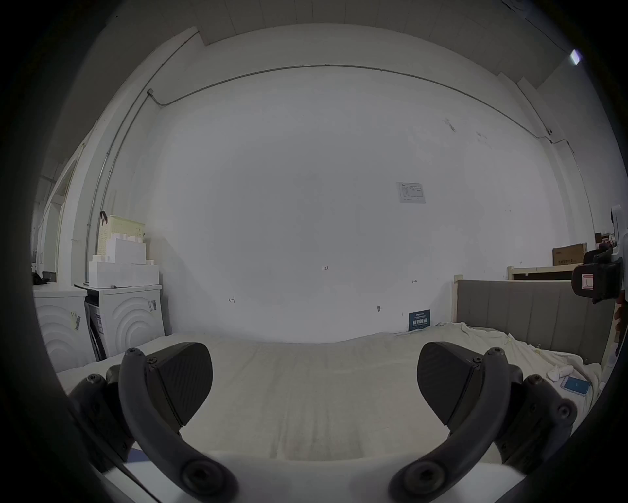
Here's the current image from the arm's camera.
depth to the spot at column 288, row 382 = 0.60m.
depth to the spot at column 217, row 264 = 1.19m.
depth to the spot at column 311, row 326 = 1.13m.
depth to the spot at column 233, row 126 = 1.30m.
